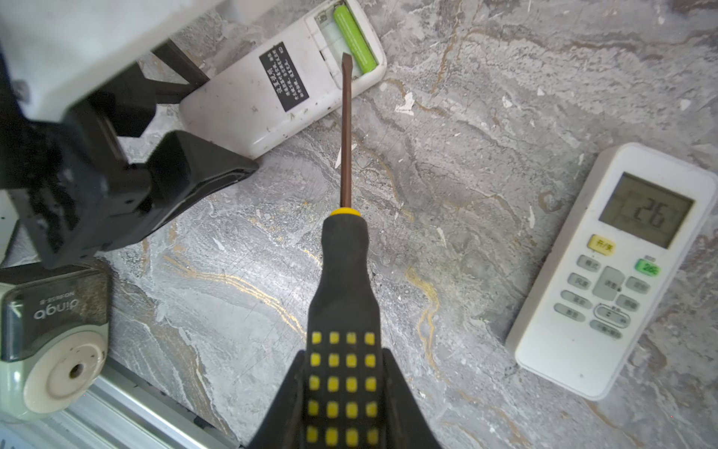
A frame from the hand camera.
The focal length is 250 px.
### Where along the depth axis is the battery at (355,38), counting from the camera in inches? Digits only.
5.8

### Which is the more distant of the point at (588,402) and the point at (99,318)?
point at (99,318)

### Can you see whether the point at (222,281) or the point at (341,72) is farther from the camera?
point at (222,281)

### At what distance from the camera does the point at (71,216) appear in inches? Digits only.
3.4

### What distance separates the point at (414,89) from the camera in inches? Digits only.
6.4

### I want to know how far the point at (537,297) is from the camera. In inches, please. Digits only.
5.8

